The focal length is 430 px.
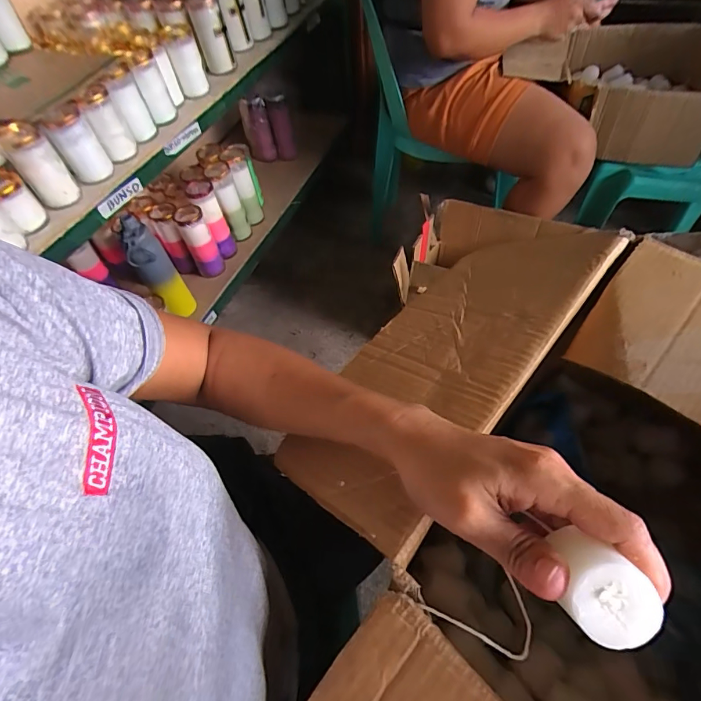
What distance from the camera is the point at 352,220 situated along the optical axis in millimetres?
1541

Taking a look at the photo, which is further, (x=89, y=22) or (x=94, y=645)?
(x=89, y=22)

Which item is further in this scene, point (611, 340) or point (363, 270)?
point (363, 270)

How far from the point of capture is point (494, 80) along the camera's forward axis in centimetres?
92.8

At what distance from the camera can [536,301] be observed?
1.285ft

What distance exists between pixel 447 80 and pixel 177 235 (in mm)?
766

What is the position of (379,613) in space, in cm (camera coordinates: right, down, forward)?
(1.8, 16.4, 26.5)

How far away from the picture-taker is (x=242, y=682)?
0.859 ft

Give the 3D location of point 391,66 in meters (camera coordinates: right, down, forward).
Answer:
(0.103, -0.703, 1.052)

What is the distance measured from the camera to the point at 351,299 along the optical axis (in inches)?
55.12

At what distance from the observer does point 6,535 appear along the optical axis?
17.9cm

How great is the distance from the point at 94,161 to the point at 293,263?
702 millimetres

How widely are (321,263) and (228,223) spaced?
316 millimetres

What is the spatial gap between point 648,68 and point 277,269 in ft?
3.78

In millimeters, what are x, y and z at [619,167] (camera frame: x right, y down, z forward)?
(614, -418, 971)

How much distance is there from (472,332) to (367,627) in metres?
0.25

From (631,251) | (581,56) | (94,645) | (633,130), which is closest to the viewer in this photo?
(94,645)

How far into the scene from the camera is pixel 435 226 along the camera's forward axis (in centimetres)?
115.9

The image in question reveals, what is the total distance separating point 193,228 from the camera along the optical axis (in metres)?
1.10

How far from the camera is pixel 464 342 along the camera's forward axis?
390mm

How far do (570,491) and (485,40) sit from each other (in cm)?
99.6

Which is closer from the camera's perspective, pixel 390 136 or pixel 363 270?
pixel 390 136

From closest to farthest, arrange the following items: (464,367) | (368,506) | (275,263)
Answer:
(368,506) < (464,367) < (275,263)
